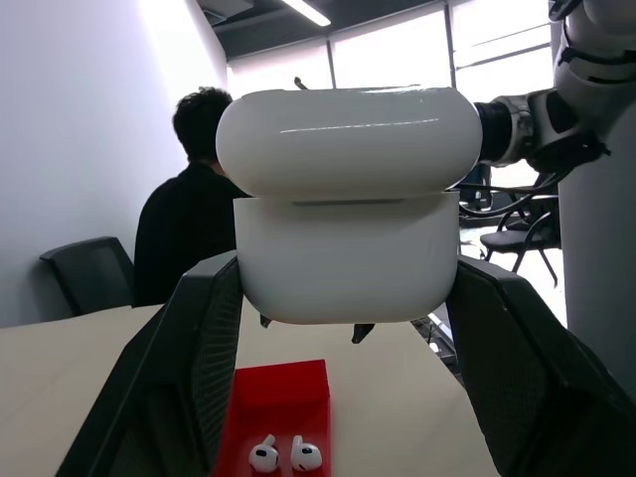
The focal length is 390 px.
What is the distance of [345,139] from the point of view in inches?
2.84

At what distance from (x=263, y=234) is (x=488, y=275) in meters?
0.05

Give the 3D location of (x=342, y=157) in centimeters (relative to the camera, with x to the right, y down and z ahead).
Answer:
(0.5, -1.5, 7.3)

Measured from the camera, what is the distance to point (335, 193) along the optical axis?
78 millimetres

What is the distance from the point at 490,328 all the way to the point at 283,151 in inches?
2.01

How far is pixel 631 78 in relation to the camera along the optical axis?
0.952ft

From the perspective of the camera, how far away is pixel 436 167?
2.90 inches

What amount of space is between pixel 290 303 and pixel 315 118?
0.04 meters

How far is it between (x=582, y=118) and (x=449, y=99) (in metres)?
0.33

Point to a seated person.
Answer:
(184,239)

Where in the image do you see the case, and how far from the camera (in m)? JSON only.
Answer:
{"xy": [349, 209], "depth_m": 0.084}

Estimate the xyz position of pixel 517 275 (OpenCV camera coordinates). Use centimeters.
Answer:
(4.0, 0.7, 7.7)

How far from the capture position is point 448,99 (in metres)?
0.07

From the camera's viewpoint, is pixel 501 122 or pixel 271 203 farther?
pixel 501 122

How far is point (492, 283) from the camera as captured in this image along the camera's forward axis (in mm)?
76

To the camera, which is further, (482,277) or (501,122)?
(501,122)

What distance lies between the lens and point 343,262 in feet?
0.28

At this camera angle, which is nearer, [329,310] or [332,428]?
[329,310]

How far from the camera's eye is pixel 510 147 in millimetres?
353
